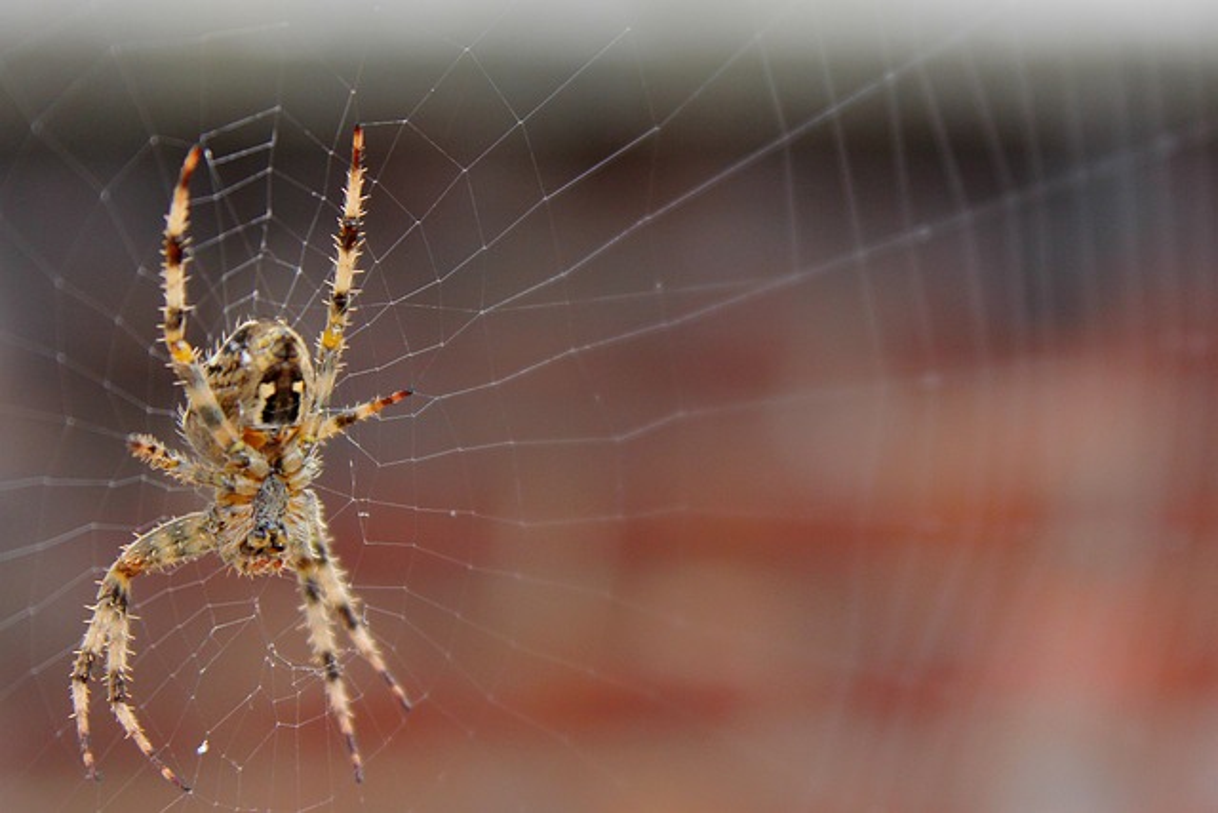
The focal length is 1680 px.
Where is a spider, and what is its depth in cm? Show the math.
Location: (248, 476)
Opposite edges: (185, 791), (356, 128)
Span in pixels = √((356 − 185)² + (791 − 128)²) = 685 px
Physical span ≈ 3.5 cm
Distance from the camera = focal length × physical span / span in pixels = 1680 × 3.5 / 685 = 8.6 cm
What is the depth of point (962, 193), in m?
0.112
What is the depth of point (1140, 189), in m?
0.117
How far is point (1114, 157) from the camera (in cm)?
11.2
